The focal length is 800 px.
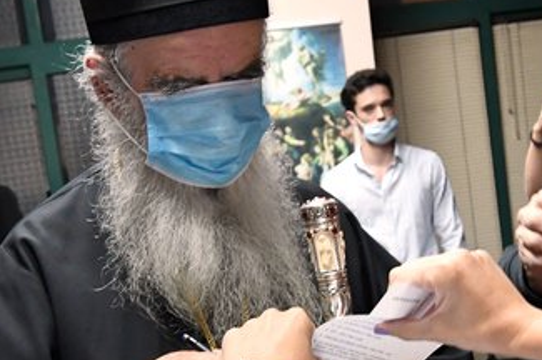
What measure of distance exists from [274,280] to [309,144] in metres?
3.08

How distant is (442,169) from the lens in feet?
13.7

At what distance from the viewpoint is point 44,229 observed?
1408mm

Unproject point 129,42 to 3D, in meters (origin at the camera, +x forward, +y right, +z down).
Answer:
(1.42, -0.25, -0.25)

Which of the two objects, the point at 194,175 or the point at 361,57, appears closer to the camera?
the point at 194,175

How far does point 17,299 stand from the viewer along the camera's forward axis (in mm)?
1311

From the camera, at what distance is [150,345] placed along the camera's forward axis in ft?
4.33

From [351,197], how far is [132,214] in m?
2.75

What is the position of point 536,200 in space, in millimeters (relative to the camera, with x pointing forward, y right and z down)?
(1334, 424, 34)

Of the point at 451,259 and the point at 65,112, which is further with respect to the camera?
the point at 65,112

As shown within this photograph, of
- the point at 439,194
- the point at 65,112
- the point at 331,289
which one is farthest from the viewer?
the point at 65,112

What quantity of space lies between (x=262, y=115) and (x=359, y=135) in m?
2.78

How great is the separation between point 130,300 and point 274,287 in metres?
0.25

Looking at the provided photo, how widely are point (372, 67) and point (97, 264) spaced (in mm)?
3323

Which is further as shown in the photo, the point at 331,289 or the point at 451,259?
the point at 331,289

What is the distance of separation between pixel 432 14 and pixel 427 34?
124 millimetres

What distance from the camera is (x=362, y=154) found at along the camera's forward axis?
4170 millimetres

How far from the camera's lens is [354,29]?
14.6ft

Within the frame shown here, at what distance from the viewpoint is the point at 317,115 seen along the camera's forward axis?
4458 millimetres

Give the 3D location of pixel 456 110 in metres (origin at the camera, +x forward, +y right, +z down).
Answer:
(5.11, 1.14, -0.43)

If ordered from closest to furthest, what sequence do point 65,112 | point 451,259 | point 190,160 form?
point 451,259 → point 190,160 → point 65,112

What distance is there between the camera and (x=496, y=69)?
16.8 ft

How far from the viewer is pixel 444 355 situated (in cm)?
142
